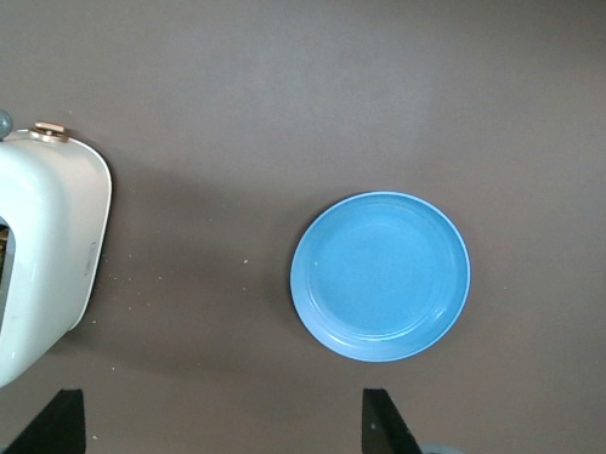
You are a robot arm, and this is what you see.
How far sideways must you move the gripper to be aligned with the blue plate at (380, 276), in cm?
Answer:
right 15.5 cm
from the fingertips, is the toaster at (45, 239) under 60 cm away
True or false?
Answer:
true
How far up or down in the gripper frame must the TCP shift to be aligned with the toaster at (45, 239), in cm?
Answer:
up 2.6 cm
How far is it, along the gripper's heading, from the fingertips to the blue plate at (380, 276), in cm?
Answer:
37.9 cm
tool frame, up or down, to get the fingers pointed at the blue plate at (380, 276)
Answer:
down
